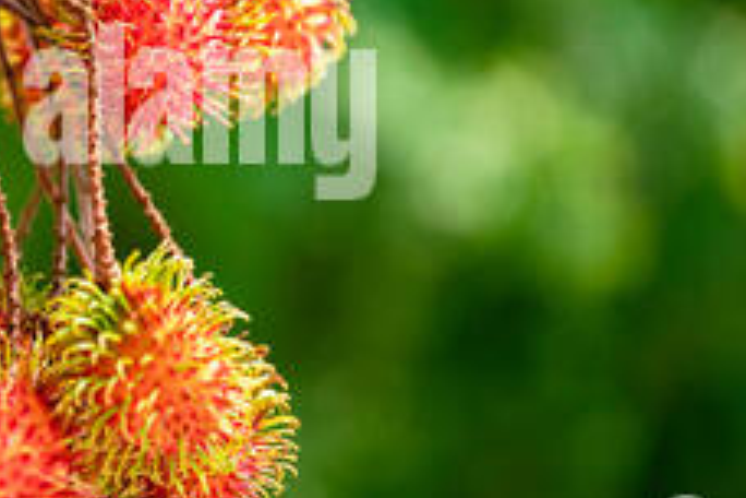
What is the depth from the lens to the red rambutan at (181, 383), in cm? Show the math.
Edges: (76, 279), (184, 472)
True size parallel to the image plane ~ 4.7 cm
Size in the image = sqrt((184 - 76)**2 + (472 - 279)**2) = 221 px
Focal length ~ 4720 px
Depth = focal length * true size / size in the image = 4720 * 4.7 / 221 = 100.4 cm
